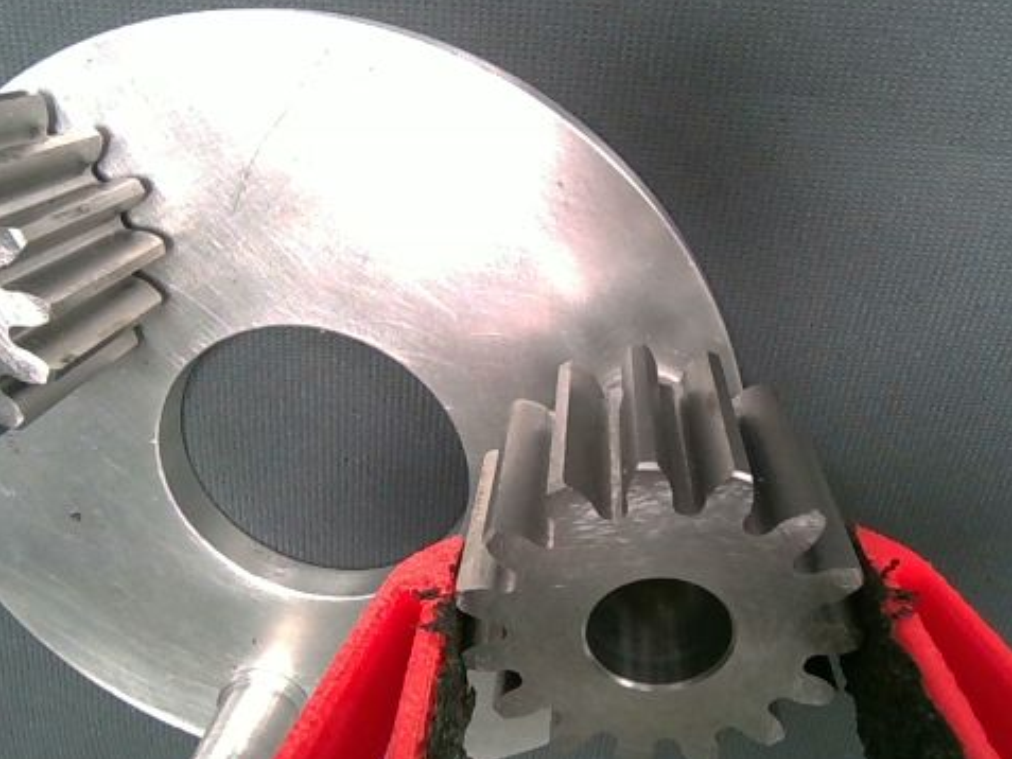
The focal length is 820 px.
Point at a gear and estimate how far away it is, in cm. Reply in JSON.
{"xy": [660, 569], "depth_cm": 7.8}
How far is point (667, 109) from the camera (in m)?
0.111
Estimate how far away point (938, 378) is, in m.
0.126
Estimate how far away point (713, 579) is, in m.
0.078
